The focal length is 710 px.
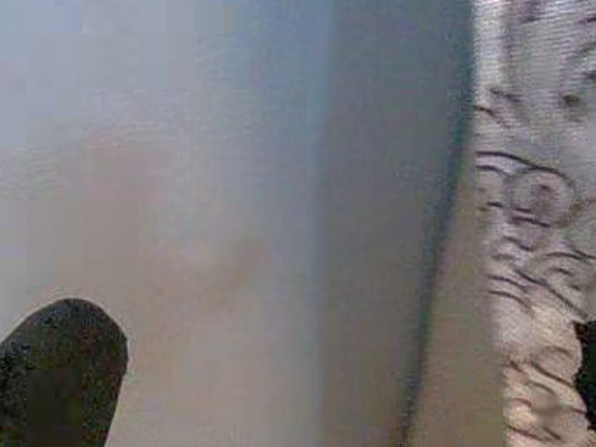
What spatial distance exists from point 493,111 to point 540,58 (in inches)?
0.68

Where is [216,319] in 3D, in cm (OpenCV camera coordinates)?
(-4.7, 5.6, 40.7)

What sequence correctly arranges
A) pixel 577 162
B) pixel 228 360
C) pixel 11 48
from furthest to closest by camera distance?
pixel 228 360 > pixel 11 48 > pixel 577 162

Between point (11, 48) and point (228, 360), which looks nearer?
point (11, 48)

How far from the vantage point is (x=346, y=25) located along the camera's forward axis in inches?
11.84

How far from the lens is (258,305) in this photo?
405 mm

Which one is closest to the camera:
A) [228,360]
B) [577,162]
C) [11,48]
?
[577,162]

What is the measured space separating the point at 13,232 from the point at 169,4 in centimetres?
13.8

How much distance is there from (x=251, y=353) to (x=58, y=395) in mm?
356

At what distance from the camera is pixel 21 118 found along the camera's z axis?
30.8 cm

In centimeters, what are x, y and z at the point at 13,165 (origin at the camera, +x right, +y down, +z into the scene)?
(-12.7, -2.5, 32.1)

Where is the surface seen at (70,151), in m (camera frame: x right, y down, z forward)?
(-0.101, -0.032, 0.322)

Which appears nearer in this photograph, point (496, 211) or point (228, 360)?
point (496, 211)

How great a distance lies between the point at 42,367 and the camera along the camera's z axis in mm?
81

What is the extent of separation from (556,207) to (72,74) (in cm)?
20.6

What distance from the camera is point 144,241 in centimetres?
36.1

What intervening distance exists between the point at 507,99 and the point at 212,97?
164 mm

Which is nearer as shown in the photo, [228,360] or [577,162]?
[577,162]

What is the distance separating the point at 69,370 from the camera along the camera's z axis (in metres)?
0.085

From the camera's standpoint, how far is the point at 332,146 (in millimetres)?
341

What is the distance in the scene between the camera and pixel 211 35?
29.7cm

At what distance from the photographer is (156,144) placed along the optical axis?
327 mm

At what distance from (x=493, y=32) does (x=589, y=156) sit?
3.8cm
